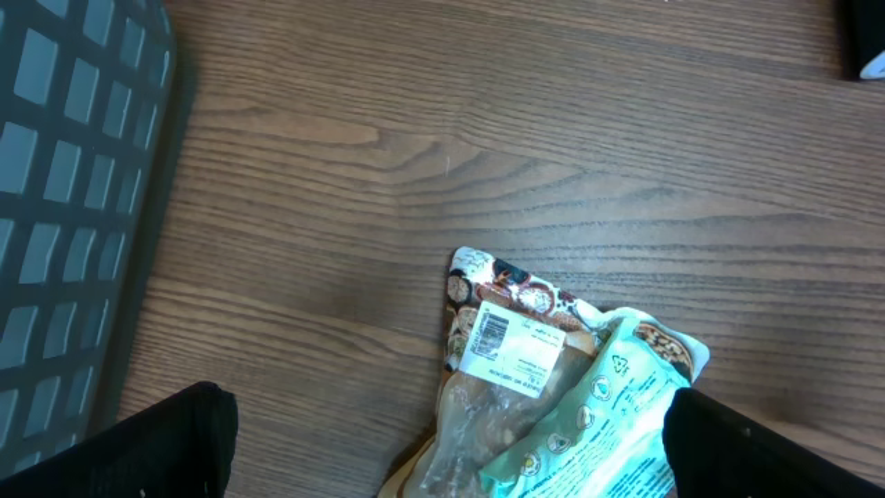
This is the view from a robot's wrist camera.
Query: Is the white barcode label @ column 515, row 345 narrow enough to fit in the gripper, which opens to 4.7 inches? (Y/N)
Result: Y.
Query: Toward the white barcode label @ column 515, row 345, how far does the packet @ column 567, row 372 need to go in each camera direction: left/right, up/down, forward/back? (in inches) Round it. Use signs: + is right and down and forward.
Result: [-1, -1, 0]
